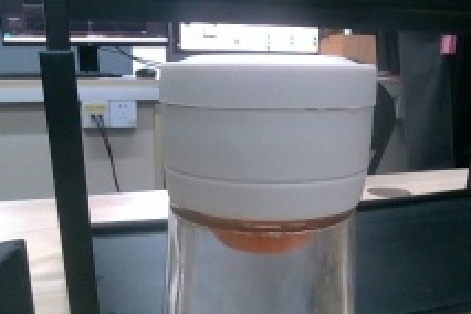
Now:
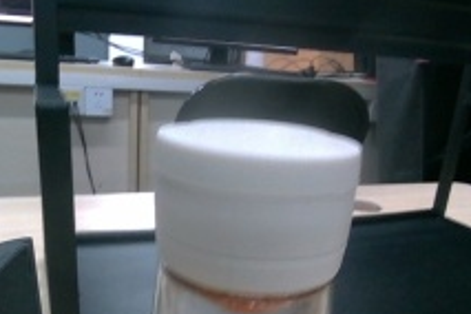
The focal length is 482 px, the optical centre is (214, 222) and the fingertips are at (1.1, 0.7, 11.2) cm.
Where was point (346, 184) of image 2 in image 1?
[362, 99]
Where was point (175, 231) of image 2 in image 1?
[182, 161]
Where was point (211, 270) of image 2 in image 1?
[221, 199]
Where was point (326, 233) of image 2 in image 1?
[343, 153]
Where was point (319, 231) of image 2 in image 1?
[336, 149]
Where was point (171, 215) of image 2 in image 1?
[177, 145]
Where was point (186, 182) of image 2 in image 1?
[190, 105]
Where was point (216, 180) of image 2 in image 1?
[221, 97]
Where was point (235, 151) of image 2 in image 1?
[239, 63]
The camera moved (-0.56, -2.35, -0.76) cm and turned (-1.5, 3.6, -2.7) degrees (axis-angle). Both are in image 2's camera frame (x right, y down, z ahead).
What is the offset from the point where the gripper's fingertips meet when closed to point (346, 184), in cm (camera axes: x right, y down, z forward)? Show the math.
Same point in image 1: (362, 99)
Lens distortion: small
With the camera's turn undone = (362, 99) rotated by (1.5, -3.6, 2.7) degrees = (336, 94)
Parallax in y = 94 − 184 = -90 px
Pixels from centre = 94 − 222 = -128 px
Depth = (focal length × move down − pixels from centre × move ahead) / parallax = (482 × (-2.35) − (-128) × (-0.76)) / (-90) = (-1132.7 − 97.28) / (-90) = -1229.98 / (-90) = 13.7 cm
Right of the camera = (x − centre x) × depth / focal length = (346 − 214) × 13.7 / 482 = 3.8 cm
Down from the camera = (y − centre y) × depth / focal length = (184 − 222) × 13.7 / 482 = -1.1 cm
From the fingertips = (right, down, depth) − fingertips = (3.8, -1.1, 13.7) − (1.1, 0.7, 11.2) = (2.7, -1.8, 2.5) cm
Between the fingers? no
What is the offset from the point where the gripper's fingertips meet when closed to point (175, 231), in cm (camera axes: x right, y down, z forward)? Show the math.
Same point in image 1: (182, 161)
Lens distortion: small
With the camera's turn undone = (182, 161) rotated by (1.5, -3.6, 2.7) degrees = (154, 146)
Parallax in y = 146 − 231 = -85 px
Pixels from centre = 146 − 222 = -76 px
Depth = (focal length × move down − pixels from centre × move ahead) / parallax = (482 × (-2.35) − (-76) × (-0.76)) / (-85) = (-1132.7 − 57.76) / (-85) = -1190.46 / (-85) = 14.0 cm
Right of the camera = (x − centre x) × depth / focal length = (175 − 214) × 14.0 / 482 = -1.1 cm
Down from the camera = (y − centre y) × depth / focal length = (231 − 222) × 14.0 / 482 = 0.3 cm
From the fingertips = (right, down, depth) − fingertips = (-1.1, 0.3, 14.0) − (1.1, 0.7, 11.2) = (-2.2, -0.4, 2.8) cm
Between the fingers? no
